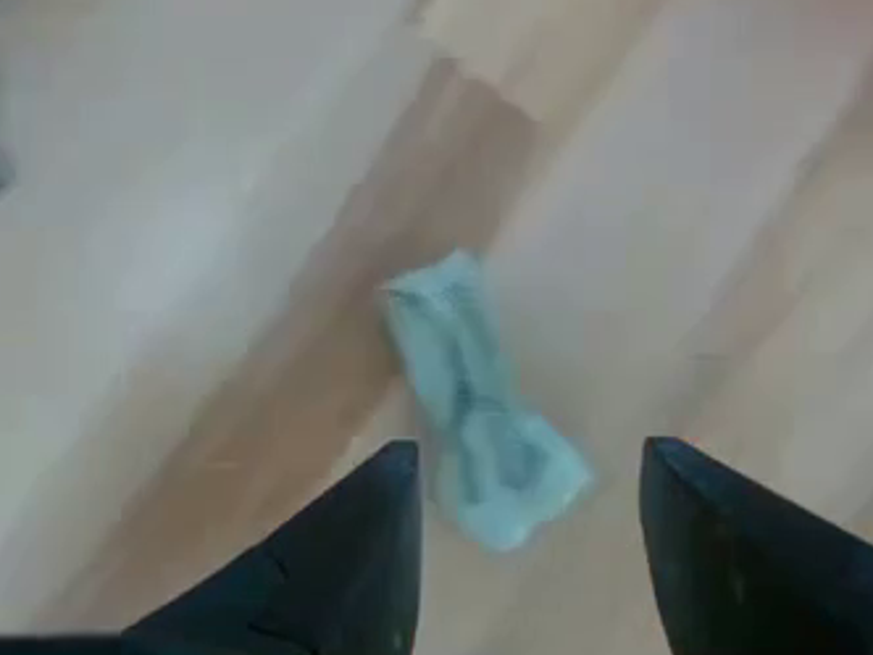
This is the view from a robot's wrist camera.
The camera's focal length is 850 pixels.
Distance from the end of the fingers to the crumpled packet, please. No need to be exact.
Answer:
The gap between the jaw tips and the crumpled packet is about 2 inches.
